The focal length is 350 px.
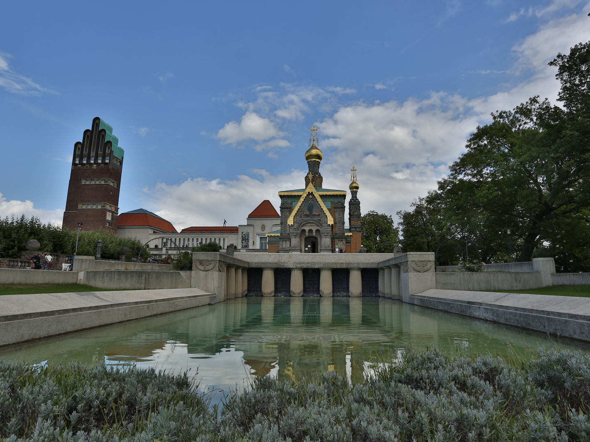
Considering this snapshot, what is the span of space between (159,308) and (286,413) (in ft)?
45.3

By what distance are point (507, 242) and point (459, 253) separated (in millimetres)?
5678

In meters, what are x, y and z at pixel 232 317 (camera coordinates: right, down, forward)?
(-2.72, 4.24, 15.61)

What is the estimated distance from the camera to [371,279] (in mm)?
34677

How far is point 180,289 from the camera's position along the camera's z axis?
802 inches

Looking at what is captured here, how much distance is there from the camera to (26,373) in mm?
4323

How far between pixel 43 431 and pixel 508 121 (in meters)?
40.5

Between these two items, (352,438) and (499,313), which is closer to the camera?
(352,438)

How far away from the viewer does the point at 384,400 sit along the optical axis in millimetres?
3676

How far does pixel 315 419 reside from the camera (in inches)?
121

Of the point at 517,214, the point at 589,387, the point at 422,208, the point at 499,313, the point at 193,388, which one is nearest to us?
the point at 589,387

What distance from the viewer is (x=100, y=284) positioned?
62.1ft

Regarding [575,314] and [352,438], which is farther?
[575,314]

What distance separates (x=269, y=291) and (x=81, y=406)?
94.6 feet

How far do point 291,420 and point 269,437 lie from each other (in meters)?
0.38

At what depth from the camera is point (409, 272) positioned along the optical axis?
73.6 feet

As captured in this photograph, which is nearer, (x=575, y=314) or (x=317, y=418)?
(x=317, y=418)

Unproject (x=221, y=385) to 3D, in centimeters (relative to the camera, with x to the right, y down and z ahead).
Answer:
(-120, 268, 581)

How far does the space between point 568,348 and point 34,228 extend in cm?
4903

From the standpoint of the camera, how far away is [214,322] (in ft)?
46.0

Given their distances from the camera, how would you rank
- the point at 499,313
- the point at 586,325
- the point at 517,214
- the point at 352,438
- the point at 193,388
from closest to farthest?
the point at 352,438 → the point at 193,388 → the point at 586,325 → the point at 499,313 → the point at 517,214

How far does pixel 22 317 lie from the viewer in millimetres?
8998

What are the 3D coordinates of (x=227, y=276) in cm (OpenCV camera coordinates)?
(-507, 415, 2684)
